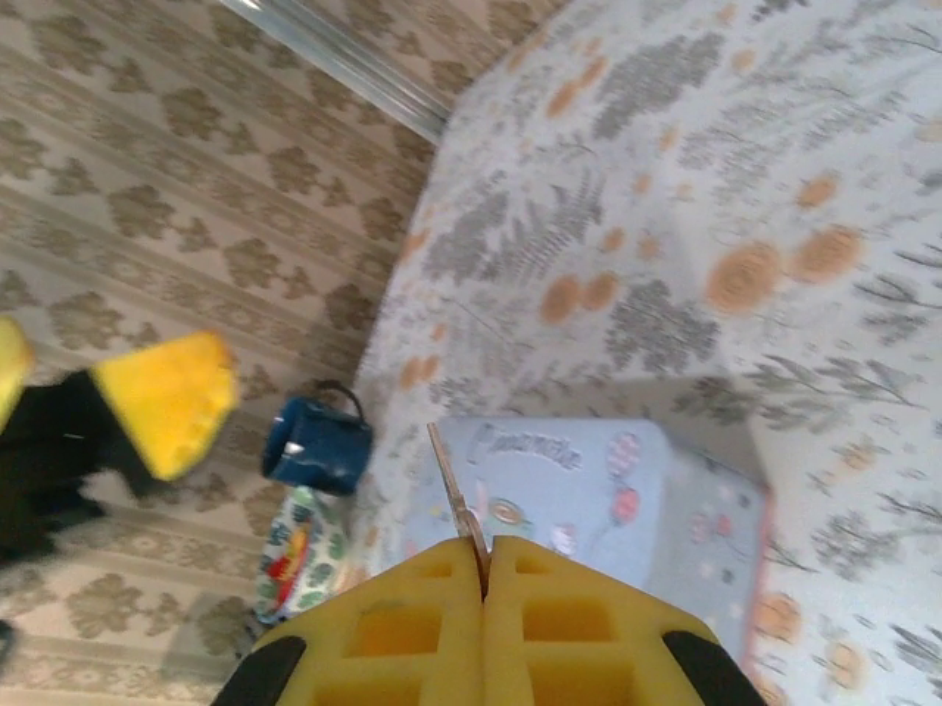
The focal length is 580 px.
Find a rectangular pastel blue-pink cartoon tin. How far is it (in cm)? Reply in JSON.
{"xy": [610, 493], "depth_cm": 21.6}
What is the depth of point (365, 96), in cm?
82.8
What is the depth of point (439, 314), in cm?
58.4
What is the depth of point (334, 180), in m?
0.801
